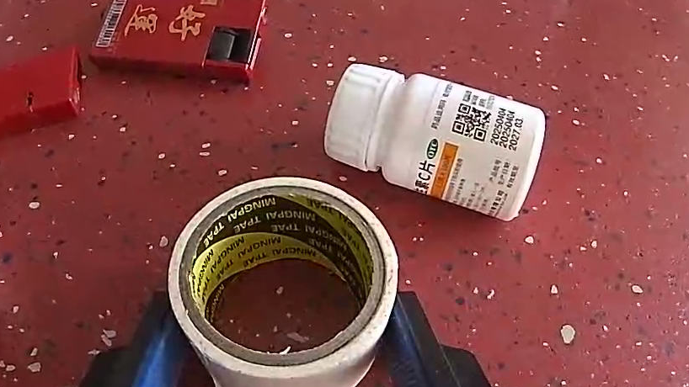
Operator: If the gripper drifted off the yellow-printed tape roll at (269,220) and ended up over the white bottle at (446,140), which way did it drift, right or left?
Robot: Right.
Operator: If this photo were turned upside down, would the yellow-printed tape roll show up to the left or right of the white bottle at (446,140)?
Robot: Right.
Operator: Which way, left or right, is the correct direction to pan the camera to centre the red box at (198,30)?
Robot: Left.
